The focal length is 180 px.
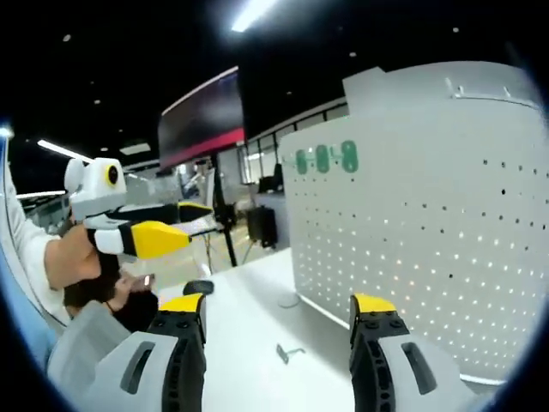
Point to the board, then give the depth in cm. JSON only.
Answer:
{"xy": [420, 240], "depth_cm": 16.2}

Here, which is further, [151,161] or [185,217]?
[151,161]

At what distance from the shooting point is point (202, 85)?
611mm

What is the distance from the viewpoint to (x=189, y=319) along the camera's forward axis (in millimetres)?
76

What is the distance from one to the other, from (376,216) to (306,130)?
178 millimetres

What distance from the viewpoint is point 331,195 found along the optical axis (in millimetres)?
272

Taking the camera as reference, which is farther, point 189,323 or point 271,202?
point 271,202

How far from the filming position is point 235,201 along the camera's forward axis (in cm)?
476.3

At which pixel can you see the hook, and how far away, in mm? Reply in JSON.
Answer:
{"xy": [286, 355], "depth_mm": 230}

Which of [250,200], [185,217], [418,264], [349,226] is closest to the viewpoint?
[418,264]

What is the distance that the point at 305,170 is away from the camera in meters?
0.307

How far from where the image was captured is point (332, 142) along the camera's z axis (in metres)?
0.244

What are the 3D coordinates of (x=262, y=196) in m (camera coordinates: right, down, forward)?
(-0.232, -0.239, 2.813)

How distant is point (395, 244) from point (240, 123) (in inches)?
23.75

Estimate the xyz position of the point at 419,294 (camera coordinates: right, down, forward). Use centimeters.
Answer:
(18.4, 10.8, 16.5)

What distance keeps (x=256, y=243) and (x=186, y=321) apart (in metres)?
2.816

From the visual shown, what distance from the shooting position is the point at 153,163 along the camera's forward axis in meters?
4.485

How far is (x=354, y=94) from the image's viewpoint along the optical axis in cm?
224.1

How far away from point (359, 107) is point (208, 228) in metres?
2.758
